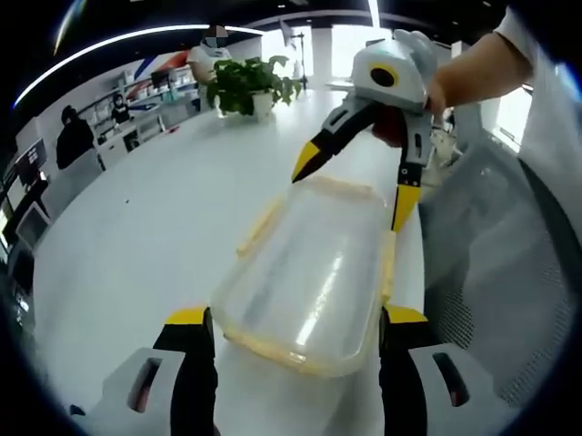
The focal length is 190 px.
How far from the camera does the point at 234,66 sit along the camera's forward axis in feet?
1.770

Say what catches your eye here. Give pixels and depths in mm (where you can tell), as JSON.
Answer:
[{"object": "clear container", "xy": [314, 272]}, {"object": "white counter", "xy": [136, 236], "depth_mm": 254}]

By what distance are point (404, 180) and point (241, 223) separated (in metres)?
0.215

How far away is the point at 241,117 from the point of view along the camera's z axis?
29.93 inches

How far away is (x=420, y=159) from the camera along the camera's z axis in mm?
144

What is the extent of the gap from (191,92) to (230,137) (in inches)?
220.94

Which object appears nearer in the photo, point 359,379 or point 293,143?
point 359,379

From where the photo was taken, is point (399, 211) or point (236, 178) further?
point (236, 178)

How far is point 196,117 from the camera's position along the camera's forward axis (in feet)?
3.142

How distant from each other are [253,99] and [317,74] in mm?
5082

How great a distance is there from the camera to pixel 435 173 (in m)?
1.749

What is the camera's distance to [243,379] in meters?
0.123

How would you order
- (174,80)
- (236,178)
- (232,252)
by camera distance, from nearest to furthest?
(232,252)
(236,178)
(174,80)

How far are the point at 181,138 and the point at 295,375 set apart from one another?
2.762 ft

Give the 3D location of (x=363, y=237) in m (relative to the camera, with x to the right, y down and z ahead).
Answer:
(0.079, 0.022, 0.218)

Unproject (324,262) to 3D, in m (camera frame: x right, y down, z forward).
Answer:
(0.029, 0.046, 0.197)

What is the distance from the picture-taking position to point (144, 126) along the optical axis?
1.830 meters

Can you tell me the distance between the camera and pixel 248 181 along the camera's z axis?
35.1 cm
